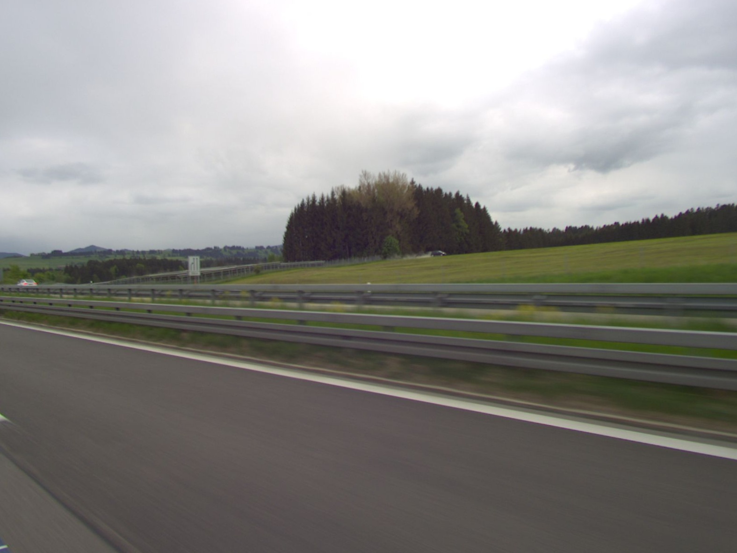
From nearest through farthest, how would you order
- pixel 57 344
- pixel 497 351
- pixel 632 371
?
pixel 632 371 < pixel 497 351 < pixel 57 344

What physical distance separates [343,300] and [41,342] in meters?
7.86

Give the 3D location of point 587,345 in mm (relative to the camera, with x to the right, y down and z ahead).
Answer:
(3013, 919, 6741)

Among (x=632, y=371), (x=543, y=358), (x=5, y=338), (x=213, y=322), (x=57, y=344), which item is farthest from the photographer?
(x=5, y=338)

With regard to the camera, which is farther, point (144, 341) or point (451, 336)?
point (144, 341)

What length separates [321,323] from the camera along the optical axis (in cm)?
966

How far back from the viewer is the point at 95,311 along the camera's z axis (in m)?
13.7

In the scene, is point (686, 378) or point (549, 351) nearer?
point (686, 378)

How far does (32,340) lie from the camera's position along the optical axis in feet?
38.7

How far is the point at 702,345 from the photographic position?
5.19 m

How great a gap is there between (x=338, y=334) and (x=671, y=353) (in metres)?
4.58

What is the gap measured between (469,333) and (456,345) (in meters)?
1.38

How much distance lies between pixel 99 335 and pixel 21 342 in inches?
73.8

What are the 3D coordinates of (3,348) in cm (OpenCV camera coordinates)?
(-846, 163, 1015)

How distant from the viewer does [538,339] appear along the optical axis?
7.27 metres

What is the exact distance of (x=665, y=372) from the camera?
5.18m

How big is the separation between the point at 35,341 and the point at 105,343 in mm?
2065

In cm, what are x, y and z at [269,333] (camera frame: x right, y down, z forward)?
(-190, 107, 883)

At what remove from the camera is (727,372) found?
496 cm

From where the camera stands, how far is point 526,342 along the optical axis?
7084 mm

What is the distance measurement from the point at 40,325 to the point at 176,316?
8.53m

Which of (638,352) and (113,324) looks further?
(113,324)

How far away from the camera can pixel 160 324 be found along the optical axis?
37.1 ft
